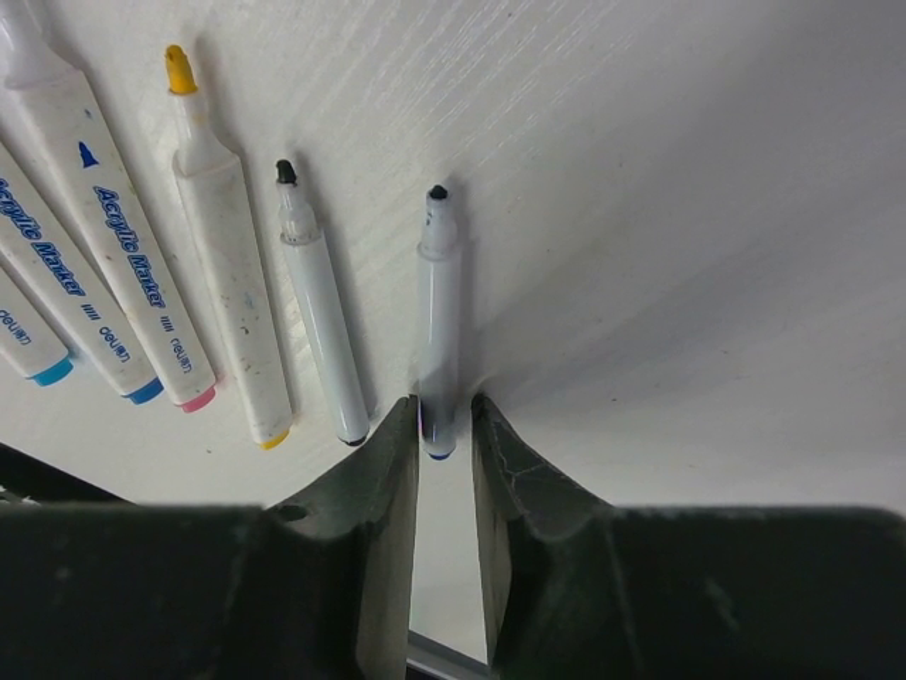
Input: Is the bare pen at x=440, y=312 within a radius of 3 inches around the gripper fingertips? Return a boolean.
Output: True
